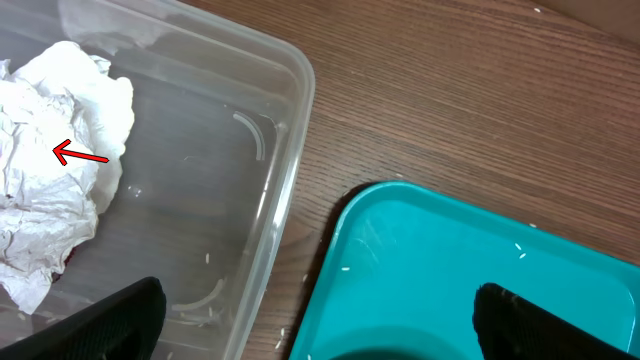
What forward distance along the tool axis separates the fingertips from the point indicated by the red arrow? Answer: About 9.4 cm.
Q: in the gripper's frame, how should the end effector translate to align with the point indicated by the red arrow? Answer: Left 14.4 cm; up 1.0 cm.
